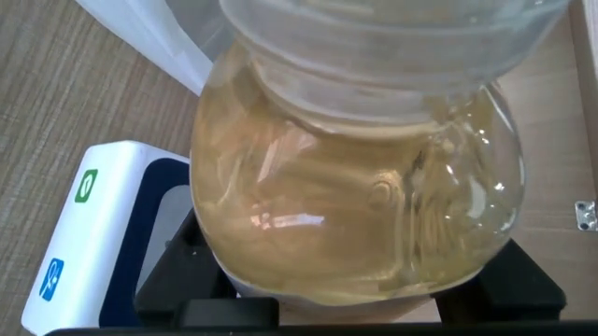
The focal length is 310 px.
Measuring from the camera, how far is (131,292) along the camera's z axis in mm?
136

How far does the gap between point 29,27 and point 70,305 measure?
0.131 metres

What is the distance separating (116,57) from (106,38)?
0.011m

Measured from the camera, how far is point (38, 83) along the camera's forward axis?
14.7 centimetres

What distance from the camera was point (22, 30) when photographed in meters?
0.143

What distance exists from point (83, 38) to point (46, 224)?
9.9 centimetres

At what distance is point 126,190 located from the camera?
0.141 meters

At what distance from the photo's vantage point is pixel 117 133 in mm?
175

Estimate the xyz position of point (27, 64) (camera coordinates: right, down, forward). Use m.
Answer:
(-0.128, -0.047, 0.144)

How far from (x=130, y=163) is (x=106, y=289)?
5.7cm

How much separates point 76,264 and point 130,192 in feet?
0.124

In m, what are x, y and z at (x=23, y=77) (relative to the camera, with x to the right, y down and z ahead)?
(-0.129, -0.041, 0.143)

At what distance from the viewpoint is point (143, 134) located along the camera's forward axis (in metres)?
0.184

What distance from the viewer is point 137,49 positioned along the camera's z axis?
18.0 cm

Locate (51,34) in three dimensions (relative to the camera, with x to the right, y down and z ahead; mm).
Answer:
(-122, -65, 151)

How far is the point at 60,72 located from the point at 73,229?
3.15 inches

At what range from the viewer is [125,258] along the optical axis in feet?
0.448

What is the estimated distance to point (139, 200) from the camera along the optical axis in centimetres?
14.3
